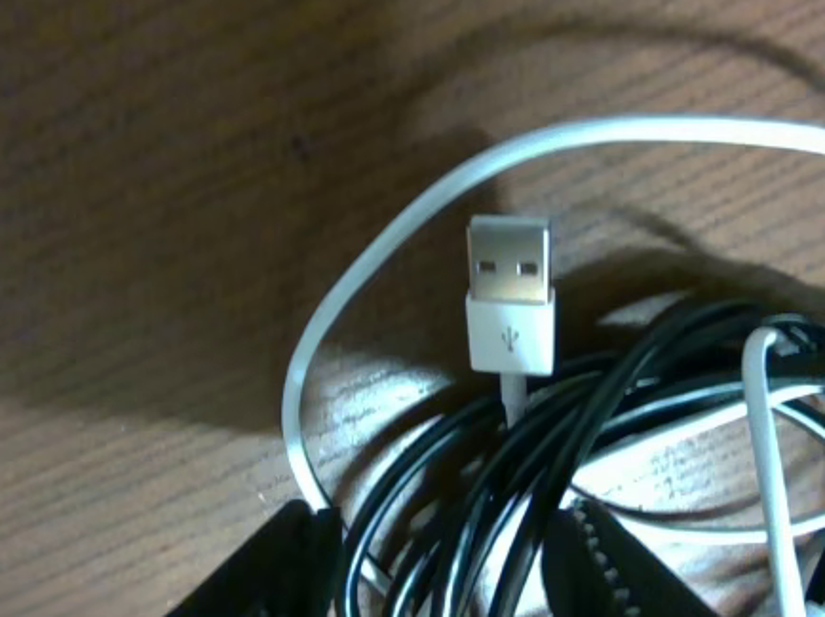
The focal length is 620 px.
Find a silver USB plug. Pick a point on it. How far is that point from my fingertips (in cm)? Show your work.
Where the fingertips would meet: at (439, 535), depth: about 9.5 cm
Silver USB plug: at (506, 240), depth: about 9.1 cm
Ahead = object depth - fingertip depth = 9.1 - 9.5 = -0.4 cm
Right of the fingertips: about 1.0 cm
Down from the fingertips: about -4.5 cm
Straight-line distance = sqrt(ahead^2 + right^2 + down^2) = sqrt((-0.4)^2 + 1.0^2 + (-4.5)^2) = 4.6 cm
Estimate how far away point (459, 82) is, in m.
0.096
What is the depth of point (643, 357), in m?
0.103
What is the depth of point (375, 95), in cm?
9.5
